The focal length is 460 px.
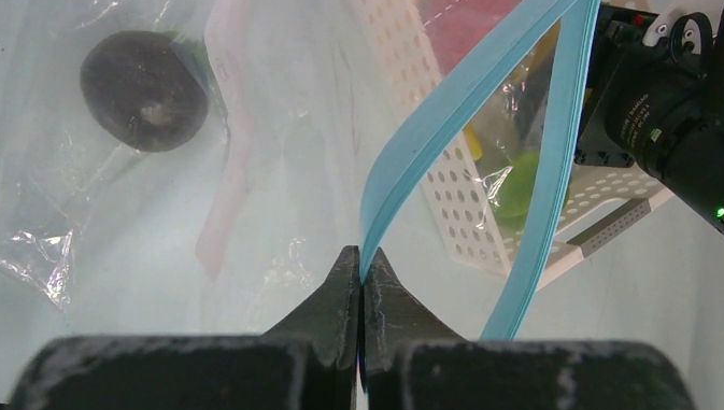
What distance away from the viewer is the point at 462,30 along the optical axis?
335mm

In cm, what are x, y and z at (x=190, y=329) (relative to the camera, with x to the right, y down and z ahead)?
(-10.9, 8.0, 29.7)

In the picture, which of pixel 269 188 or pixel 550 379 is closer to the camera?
pixel 550 379

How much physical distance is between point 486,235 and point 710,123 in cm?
13.1

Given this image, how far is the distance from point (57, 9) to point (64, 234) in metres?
0.129

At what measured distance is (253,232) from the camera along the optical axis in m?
0.311

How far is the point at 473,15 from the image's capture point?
0.337 m

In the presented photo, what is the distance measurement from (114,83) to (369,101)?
16.7 cm

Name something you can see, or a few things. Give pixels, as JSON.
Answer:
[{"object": "light-blue zipper", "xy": [469, 83]}, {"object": "dark ring", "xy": [144, 90]}]

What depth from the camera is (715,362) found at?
20.27 inches

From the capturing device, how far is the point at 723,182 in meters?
0.213

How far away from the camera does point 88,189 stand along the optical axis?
27.3cm

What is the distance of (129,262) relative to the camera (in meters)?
0.283

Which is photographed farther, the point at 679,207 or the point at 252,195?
the point at 679,207

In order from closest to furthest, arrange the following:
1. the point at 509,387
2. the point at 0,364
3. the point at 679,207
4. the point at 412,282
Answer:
the point at 509,387 < the point at 0,364 < the point at 412,282 < the point at 679,207

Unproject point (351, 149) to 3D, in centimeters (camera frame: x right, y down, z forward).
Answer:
(-0.8, -4.1, 33.7)

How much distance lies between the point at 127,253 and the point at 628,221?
345 millimetres

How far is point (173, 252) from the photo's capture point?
0.292m
